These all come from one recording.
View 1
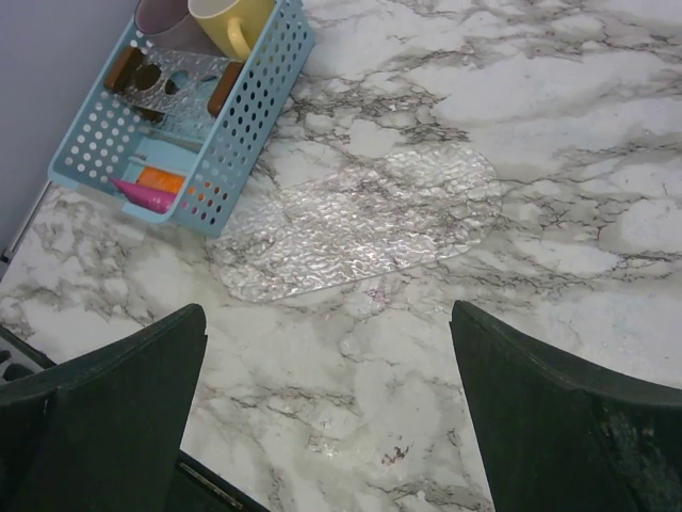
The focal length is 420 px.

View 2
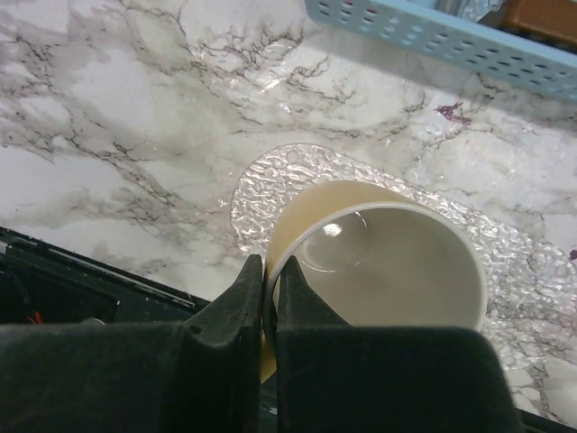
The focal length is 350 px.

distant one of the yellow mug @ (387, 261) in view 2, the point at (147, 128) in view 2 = the point at (147, 128) in view 2
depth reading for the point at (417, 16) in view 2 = 0.182 m
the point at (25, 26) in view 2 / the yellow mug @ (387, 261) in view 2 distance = 0.326 m
